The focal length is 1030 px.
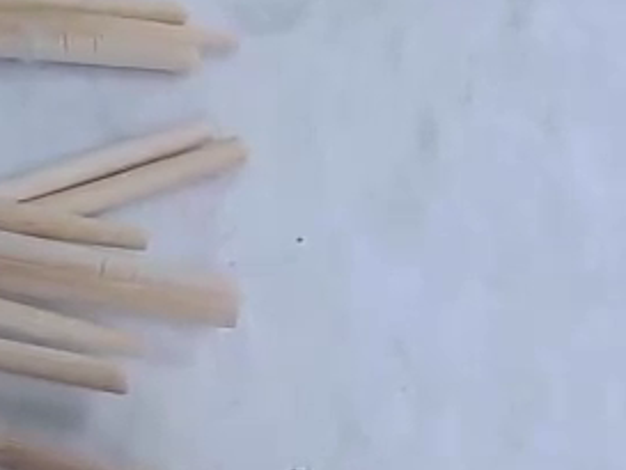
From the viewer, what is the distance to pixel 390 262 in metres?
0.213

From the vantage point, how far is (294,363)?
0.652 feet

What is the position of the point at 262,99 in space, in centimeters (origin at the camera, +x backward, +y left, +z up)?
(-22.4, 1.1, 2.8)

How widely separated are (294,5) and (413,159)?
0.044 m

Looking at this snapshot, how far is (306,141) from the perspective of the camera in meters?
0.222

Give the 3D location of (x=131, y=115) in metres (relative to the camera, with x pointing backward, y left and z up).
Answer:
(-0.215, 0.036, 0.024)

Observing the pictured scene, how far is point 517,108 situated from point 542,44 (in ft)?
0.067

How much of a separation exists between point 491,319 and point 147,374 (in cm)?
7.1

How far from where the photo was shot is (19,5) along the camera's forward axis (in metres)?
0.211

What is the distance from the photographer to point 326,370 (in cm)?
19.9

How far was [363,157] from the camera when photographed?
0.223m

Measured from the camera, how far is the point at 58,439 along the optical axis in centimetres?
18.3

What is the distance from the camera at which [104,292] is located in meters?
0.192

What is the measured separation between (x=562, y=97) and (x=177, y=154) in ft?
0.302

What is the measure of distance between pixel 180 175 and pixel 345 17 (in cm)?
5.9

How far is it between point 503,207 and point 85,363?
0.096 m

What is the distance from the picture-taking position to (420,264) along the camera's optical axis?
0.214 metres

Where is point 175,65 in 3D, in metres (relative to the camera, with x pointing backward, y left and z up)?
(-0.219, 0.028, 0.034)
